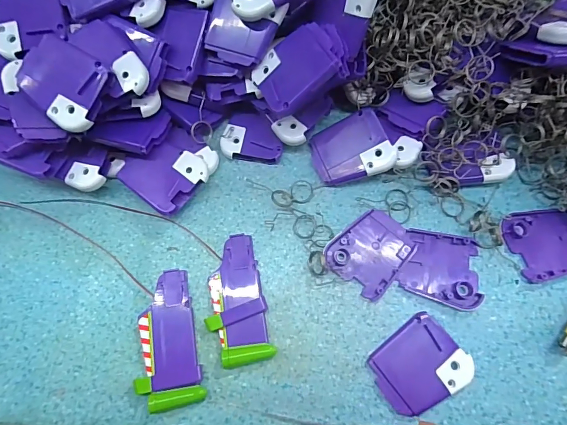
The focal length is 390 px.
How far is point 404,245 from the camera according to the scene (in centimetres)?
30.0

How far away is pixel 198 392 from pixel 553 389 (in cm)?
24.2

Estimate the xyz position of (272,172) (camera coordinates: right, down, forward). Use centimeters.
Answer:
(-0.9, -3.4, 32.4)

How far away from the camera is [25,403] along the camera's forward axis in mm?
279

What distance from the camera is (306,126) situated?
1.002ft

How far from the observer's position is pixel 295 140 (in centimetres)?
31.1

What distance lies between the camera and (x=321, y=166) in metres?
0.313

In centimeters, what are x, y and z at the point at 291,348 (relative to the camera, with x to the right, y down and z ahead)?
(0.6, 9.7, 28.7)

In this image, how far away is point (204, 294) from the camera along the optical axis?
0.298 m

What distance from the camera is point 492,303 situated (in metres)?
0.292

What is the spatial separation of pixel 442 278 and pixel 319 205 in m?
0.107

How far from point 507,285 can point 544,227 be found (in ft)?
0.181

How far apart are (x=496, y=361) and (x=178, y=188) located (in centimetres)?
26.1

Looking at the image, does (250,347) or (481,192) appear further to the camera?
(481,192)

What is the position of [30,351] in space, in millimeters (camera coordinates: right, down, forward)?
(-182, 99, 288)

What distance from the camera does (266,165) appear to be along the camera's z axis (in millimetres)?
325

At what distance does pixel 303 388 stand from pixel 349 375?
34 mm

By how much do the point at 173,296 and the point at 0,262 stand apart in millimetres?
143

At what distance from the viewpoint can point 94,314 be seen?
29.4cm

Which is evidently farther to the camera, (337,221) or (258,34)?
(337,221)

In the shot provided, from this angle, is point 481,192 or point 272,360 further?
point 481,192
